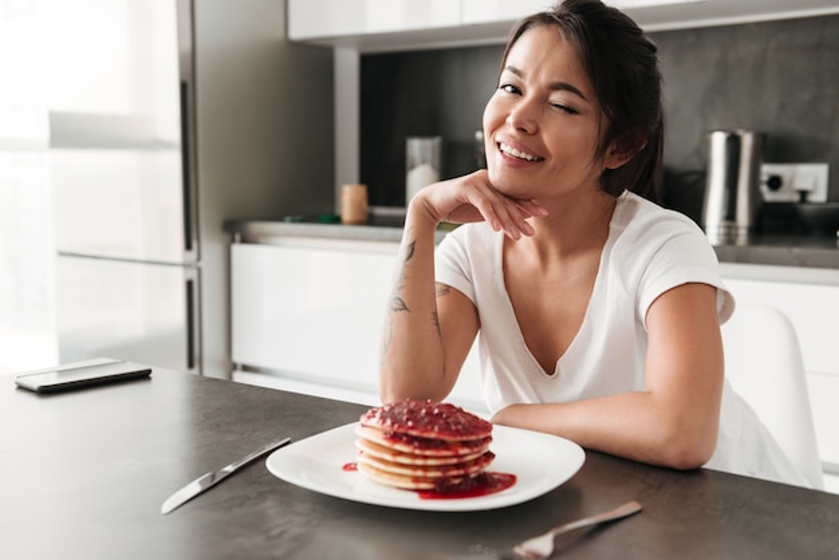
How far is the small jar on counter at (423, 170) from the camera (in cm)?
324.4
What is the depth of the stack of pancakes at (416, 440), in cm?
84.6
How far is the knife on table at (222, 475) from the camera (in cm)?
86.3
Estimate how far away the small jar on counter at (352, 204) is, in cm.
321.3
